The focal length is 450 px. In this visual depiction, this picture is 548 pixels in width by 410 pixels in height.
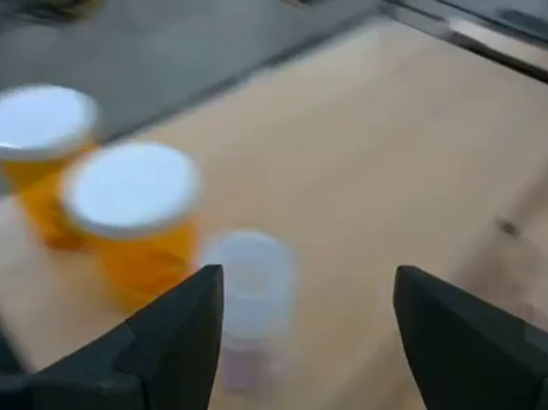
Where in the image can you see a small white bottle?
(244, 305)

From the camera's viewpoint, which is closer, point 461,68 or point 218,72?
point 461,68

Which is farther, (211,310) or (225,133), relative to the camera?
(225,133)

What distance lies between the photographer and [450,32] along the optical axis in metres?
0.70

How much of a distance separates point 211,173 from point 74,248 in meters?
0.09

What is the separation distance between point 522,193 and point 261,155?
157mm

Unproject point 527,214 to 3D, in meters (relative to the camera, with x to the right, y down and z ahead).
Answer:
(0.261, 0.009, 0.462)

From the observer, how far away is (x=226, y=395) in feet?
0.57

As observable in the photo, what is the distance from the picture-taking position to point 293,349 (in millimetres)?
188

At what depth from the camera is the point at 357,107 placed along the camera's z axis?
12.52 inches

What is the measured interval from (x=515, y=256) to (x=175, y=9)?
8.664 feet

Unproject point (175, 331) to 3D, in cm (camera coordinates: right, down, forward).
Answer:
(-1.6, 2.0, 7.1)

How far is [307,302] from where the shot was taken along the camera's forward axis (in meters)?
0.20

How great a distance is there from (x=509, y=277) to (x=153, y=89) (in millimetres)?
1909

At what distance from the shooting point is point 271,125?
0.30 m

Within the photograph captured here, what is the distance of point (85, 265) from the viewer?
211mm

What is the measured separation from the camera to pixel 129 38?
2.36 meters

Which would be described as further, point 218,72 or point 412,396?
point 218,72
